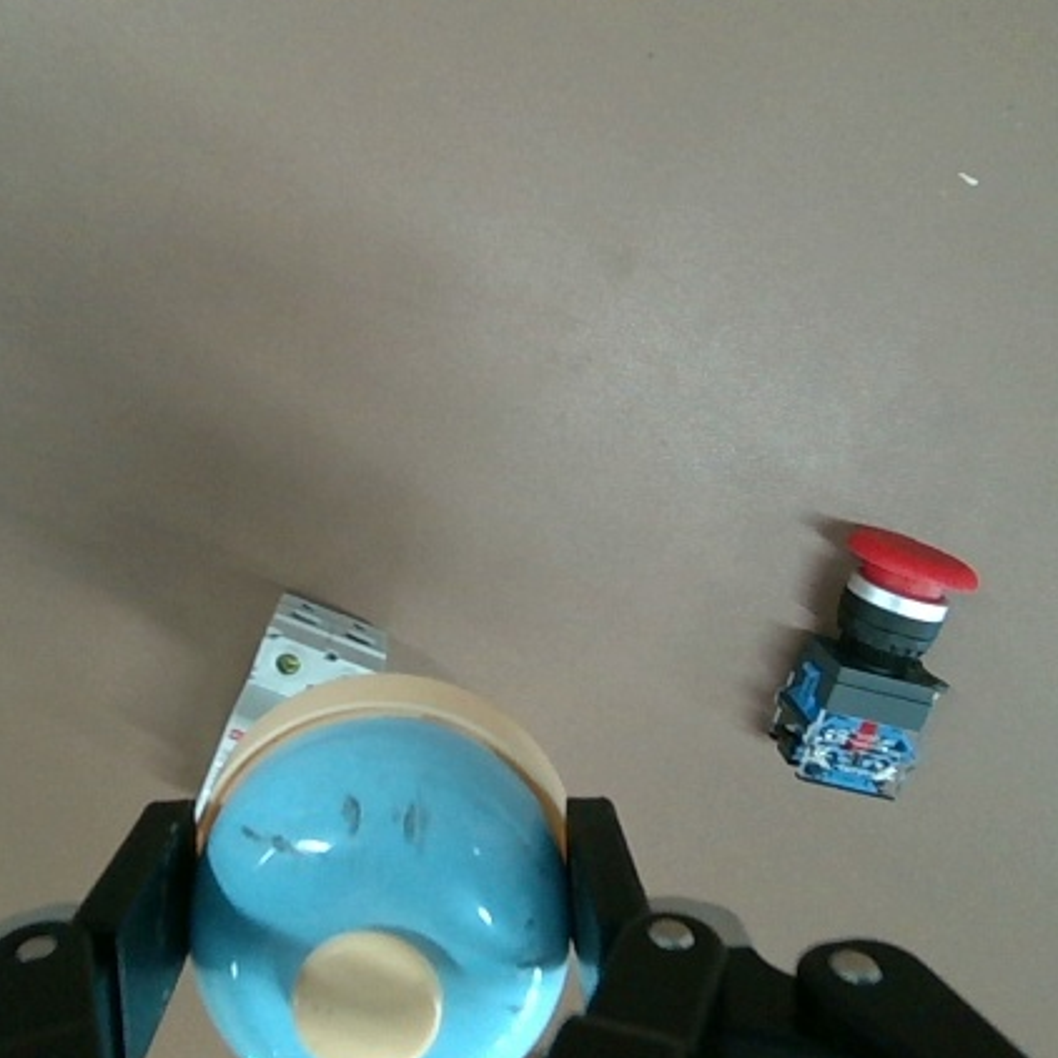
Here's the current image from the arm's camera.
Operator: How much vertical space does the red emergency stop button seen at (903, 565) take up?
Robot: 3.1 cm.
